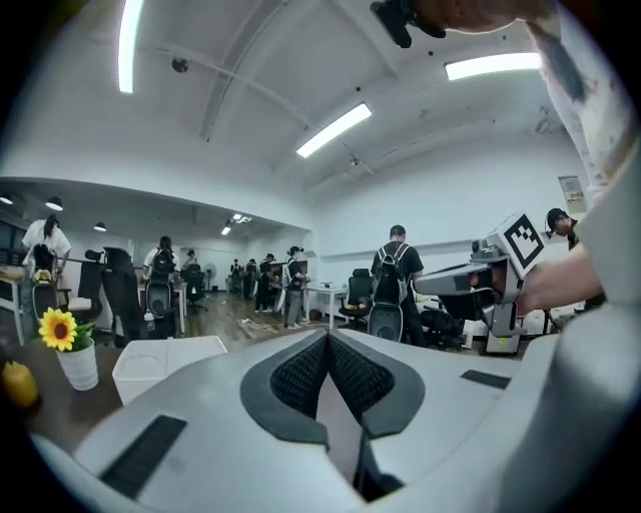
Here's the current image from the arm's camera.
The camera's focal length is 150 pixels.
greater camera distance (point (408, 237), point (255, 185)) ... point (255, 185)
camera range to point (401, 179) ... 2.33 metres
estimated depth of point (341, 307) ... 2.80 metres
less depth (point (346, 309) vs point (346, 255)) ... point (346, 309)
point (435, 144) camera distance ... 1.77 metres
